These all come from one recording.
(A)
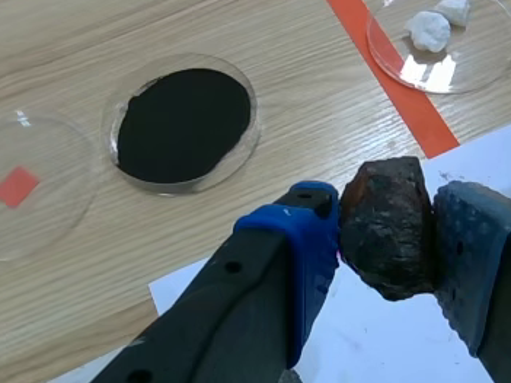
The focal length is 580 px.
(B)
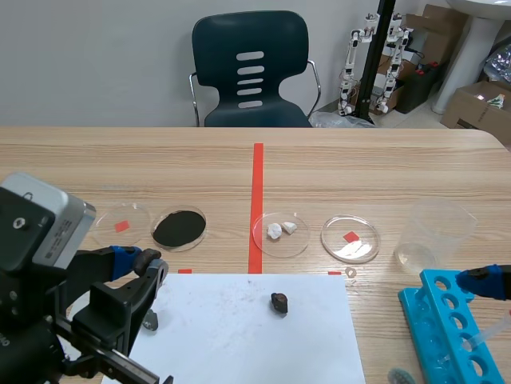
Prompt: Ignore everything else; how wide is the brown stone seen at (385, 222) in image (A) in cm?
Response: 2.3 centimetres

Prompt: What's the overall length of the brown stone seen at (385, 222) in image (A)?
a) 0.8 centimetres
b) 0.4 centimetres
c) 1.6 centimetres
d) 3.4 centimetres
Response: d

